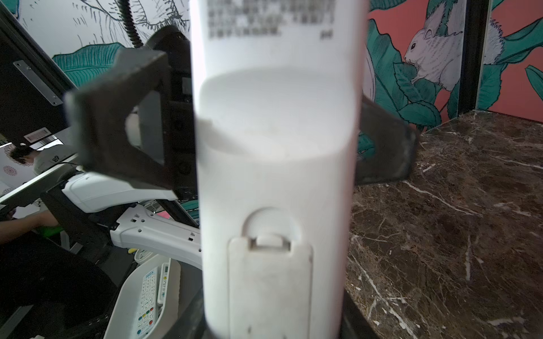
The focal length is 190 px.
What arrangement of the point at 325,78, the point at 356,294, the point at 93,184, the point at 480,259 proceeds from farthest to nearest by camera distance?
1. the point at 480,259
2. the point at 93,184
3. the point at 356,294
4. the point at 325,78

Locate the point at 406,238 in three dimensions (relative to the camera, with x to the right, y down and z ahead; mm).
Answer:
(282, 121, 390)

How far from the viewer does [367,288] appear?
353 millimetres

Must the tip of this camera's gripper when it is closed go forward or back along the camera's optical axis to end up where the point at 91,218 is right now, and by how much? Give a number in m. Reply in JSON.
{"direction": "forward", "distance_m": 0.206}

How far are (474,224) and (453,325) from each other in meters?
0.186

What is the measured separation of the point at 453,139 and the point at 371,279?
0.449 m

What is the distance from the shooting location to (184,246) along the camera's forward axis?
341 millimetres

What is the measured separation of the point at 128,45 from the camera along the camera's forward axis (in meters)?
0.451

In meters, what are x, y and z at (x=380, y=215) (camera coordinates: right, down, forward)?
(0.263, 0.090, 0.450)

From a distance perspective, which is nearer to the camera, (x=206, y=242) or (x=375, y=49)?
(x=206, y=242)

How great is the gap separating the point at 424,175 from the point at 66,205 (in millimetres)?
723

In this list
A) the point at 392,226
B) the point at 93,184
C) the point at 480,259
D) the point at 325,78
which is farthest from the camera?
the point at 392,226

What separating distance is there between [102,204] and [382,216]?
547mm

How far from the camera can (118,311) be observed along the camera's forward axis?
1.626 feet

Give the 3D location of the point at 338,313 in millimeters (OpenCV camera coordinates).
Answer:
(23, 43, 63)

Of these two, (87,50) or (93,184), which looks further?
(87,50)

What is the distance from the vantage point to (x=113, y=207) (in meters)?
0.318

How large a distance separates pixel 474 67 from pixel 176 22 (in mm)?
817

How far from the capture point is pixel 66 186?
0.285 m

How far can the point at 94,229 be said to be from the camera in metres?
0.303

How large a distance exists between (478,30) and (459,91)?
15.6 cm

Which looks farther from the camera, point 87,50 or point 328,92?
point 87,50

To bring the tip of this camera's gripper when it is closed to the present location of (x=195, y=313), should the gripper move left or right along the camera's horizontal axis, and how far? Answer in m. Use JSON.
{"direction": "left", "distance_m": 0.025}

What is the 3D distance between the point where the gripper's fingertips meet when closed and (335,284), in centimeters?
4.6

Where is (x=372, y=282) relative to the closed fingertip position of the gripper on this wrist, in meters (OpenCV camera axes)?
(0.195, 0.139, 0.264)

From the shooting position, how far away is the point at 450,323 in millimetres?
277

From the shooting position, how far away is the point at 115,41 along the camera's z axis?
44.7 cm
